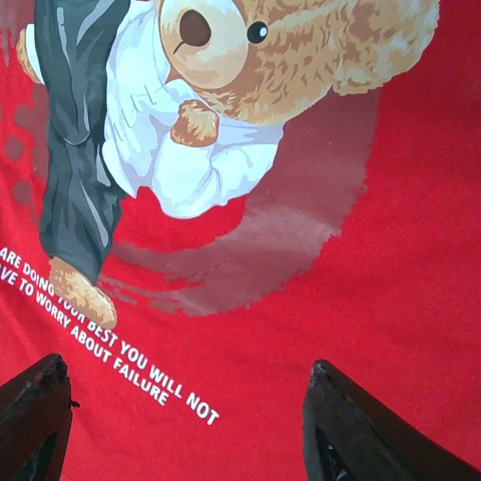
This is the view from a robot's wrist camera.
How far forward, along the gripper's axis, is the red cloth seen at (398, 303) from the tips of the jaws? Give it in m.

0.065 m in the pointing direction.

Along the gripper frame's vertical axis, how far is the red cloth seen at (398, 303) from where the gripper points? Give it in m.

In the gripper's frame, the vertical correction needed to align with the red cloth seen at (398, 303) is 0.027 m down.

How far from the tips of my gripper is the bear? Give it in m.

The bear is 0.152 m away.

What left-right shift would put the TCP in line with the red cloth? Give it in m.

Roughly 0.088 m to the right for the red cloth.

